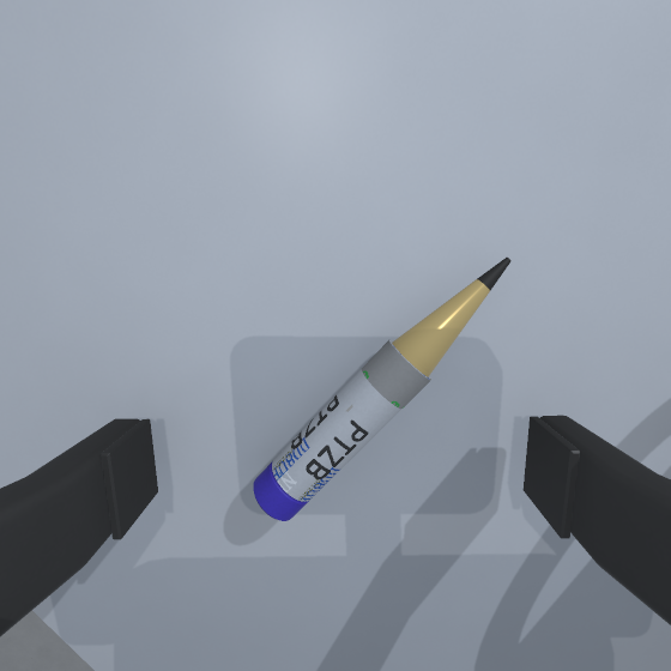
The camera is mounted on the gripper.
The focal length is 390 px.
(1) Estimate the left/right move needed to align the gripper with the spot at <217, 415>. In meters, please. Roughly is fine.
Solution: 0.04 meters to the left
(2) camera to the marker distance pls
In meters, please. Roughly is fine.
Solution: around 0.10 meters
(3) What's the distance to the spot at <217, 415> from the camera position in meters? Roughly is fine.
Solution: around 0.12 meters
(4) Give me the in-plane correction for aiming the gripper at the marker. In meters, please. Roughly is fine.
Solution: 0.01 meters to the right, 0.02 meters up
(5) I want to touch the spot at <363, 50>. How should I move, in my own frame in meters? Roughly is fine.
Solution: 0.01 meters to the right, 0.11 meters up, 0.01 meters forward
